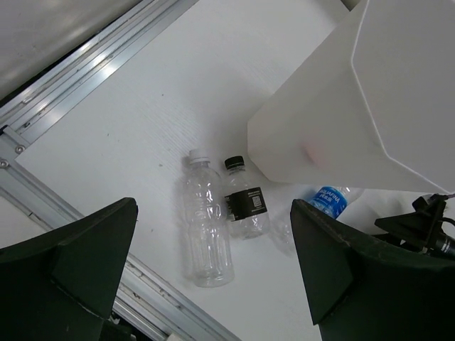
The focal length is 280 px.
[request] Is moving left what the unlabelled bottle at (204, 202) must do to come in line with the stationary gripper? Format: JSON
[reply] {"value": false}
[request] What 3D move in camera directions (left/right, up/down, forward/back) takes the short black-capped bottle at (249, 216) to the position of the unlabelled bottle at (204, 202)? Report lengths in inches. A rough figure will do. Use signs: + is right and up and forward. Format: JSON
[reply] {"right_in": -3, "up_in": 1, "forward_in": 0}
